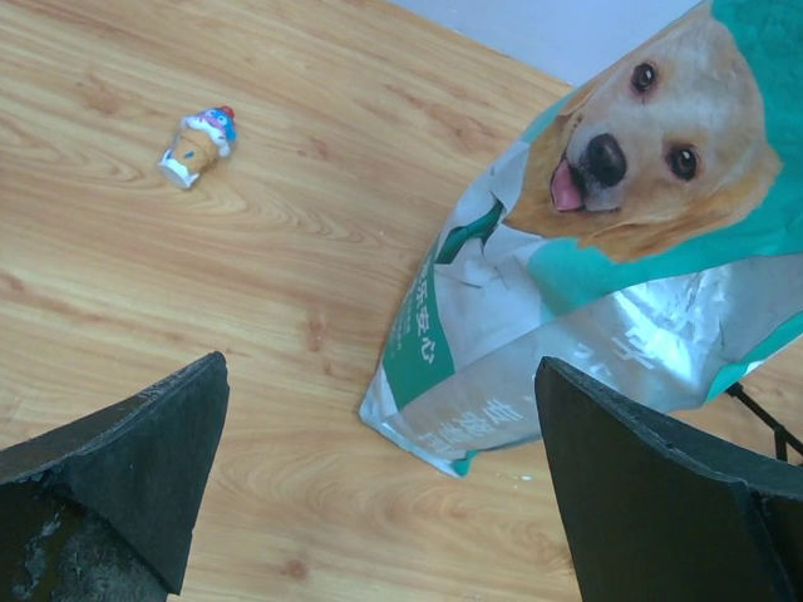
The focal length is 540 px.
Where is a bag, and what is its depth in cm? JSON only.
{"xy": [684, 213], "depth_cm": 20.2}
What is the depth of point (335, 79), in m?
0.541
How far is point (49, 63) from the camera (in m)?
0.437
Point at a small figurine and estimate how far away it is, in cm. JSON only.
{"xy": [205, 138], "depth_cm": 42.4}
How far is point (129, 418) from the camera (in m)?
0.097
